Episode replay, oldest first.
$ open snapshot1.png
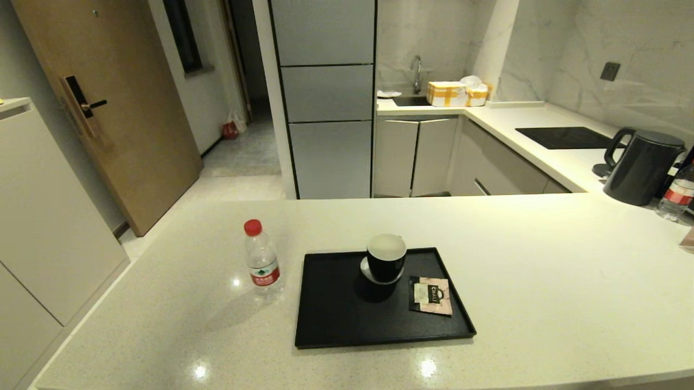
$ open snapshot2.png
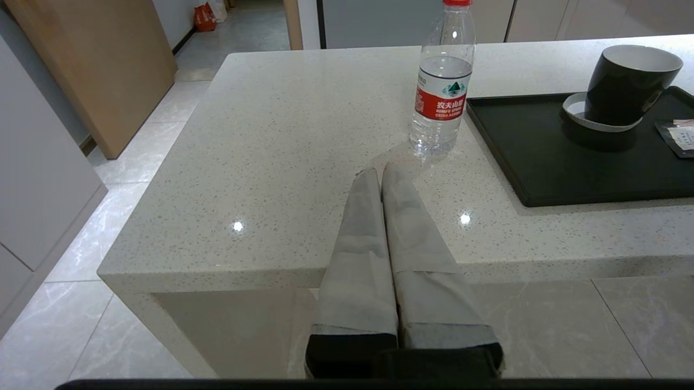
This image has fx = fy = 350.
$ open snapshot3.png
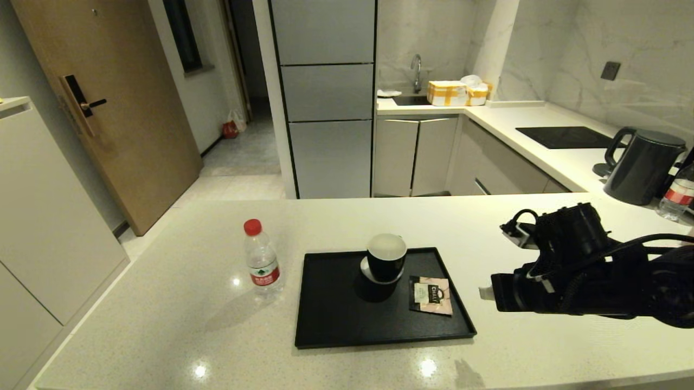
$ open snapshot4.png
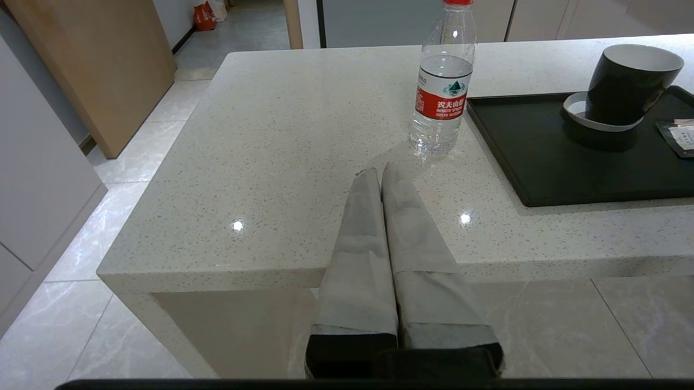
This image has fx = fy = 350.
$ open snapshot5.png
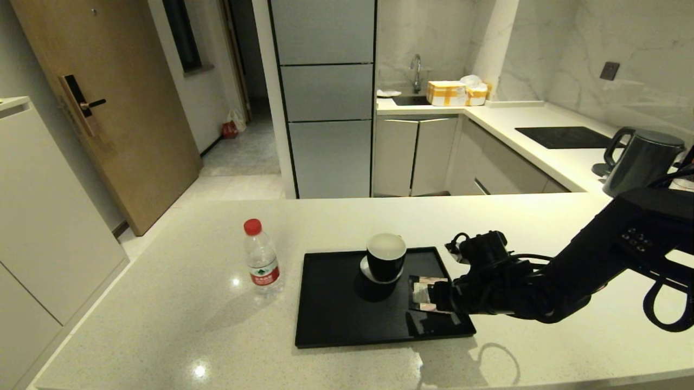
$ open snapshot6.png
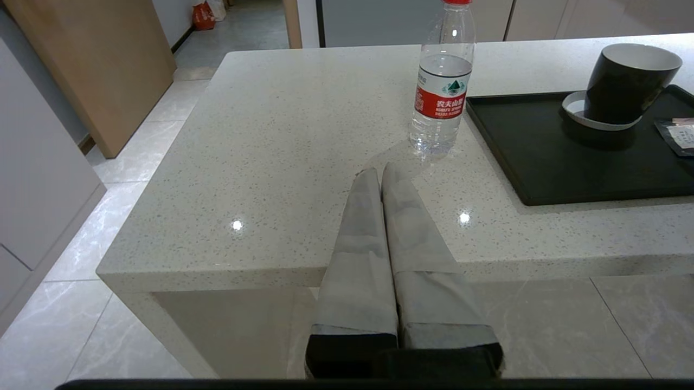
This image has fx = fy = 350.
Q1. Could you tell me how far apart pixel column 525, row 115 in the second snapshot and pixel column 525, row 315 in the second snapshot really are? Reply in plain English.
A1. Looks like 929 millimeters.

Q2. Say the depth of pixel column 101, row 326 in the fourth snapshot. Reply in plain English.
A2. Somewhere near 1317 millimeters.

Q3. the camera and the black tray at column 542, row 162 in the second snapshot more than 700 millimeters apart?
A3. No.

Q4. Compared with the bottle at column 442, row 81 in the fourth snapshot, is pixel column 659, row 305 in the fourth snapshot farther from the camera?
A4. Yes.

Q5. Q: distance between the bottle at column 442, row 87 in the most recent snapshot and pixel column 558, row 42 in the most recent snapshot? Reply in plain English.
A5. Around 548 millimeters, point to point.

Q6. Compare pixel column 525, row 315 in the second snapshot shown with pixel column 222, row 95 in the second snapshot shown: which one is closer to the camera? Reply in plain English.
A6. pixel column 222, row 95 in the second snapshot shown

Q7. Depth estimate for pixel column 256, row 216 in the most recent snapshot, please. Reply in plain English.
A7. Somewhere near 411 millimeters.

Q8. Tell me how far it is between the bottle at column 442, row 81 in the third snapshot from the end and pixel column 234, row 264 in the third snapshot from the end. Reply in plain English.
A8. My estimate is 313 millimeters.

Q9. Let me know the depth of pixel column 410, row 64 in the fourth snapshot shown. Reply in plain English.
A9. About 713 millimeters.

